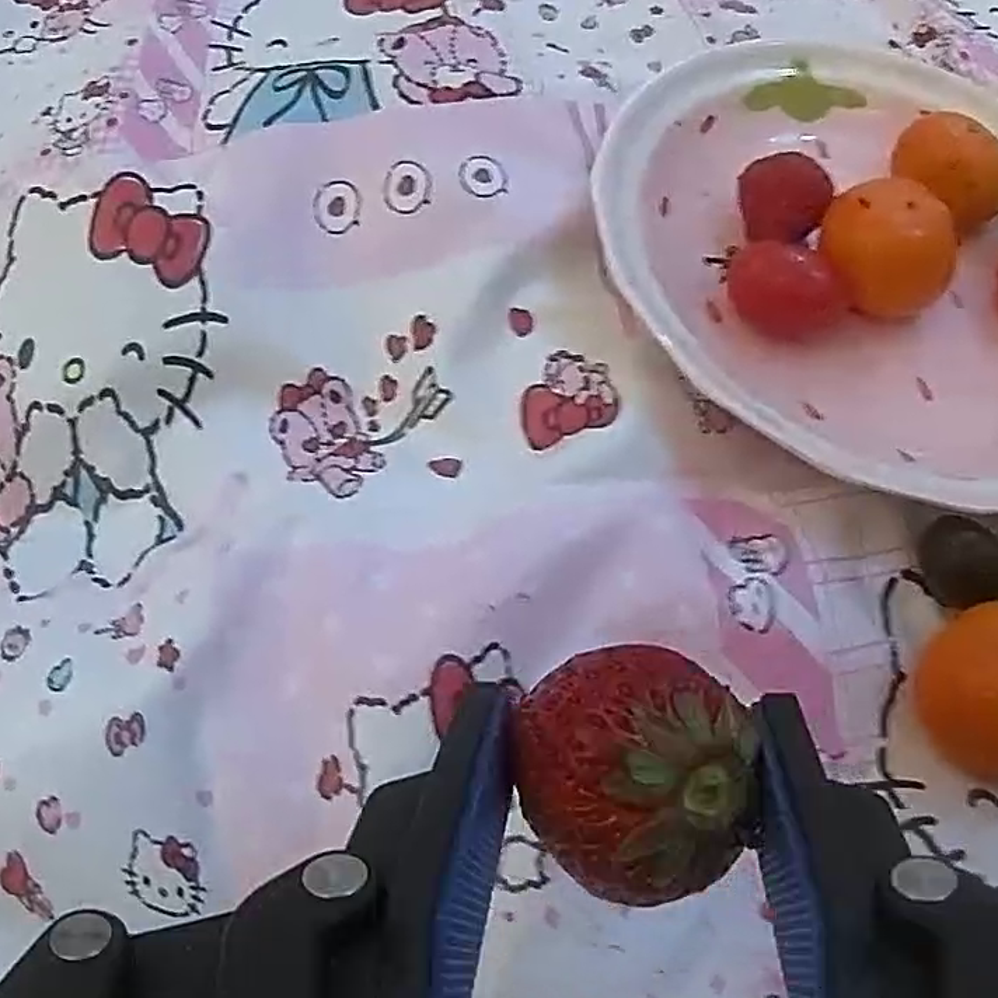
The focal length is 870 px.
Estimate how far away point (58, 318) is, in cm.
20.5
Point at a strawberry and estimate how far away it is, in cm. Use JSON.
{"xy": [635, 775], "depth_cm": 9.8}
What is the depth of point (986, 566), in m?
0.204
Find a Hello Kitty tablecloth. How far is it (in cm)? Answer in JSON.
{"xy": [173, 467], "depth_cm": 21.1}
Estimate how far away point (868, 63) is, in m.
0.295
